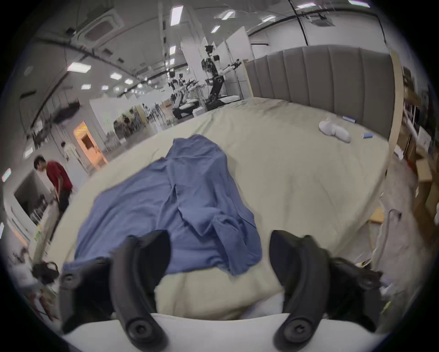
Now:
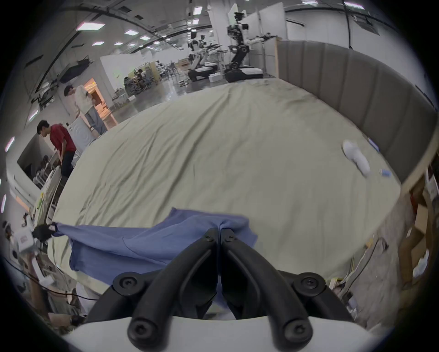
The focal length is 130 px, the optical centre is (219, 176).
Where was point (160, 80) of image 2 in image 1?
[147, 122]
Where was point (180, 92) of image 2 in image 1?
[167, 128]
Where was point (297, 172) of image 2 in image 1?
[283, 154]
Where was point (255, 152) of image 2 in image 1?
[242, 150]
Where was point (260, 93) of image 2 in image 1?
[238, 110]
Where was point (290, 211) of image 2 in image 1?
[286, 183]
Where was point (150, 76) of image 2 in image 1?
[138, 118]
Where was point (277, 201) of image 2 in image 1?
[271, 178]
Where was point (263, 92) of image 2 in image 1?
[241, 109]
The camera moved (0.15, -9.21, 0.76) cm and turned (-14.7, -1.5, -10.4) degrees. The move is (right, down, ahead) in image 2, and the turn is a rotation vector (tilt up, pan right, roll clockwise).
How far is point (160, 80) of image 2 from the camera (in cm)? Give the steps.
Match in image 1: (147, 122)
Lens distortion: too large to triangulate
Depth ≈ 521.3 cm
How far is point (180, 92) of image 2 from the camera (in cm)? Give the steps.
Match in image 1: (167, 128)
Lens distortion: too large to triangulate
Depth ≈ 273.4 cm
